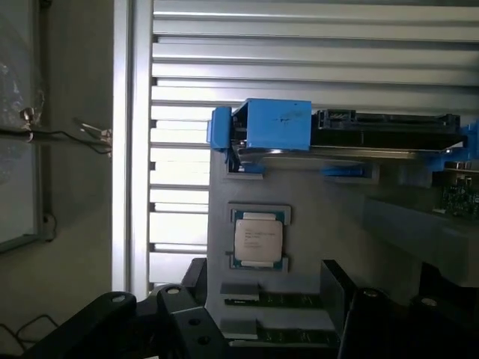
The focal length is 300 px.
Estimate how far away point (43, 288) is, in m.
1.131
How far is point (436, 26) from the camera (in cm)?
26.9
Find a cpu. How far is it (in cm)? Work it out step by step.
Location: (258, 238)
Edge pixels: (258, 215), (258, 266)
Size in the image = 266 - 215 = 51 px
Physical size ≈ 4.7 cm
Depth = focal length × physical size / size in the image = 300 × 4.7 / 51 = 27.6 cm
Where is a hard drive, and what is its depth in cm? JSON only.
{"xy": [358, 131], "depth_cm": 12.4}
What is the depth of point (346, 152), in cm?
12.8
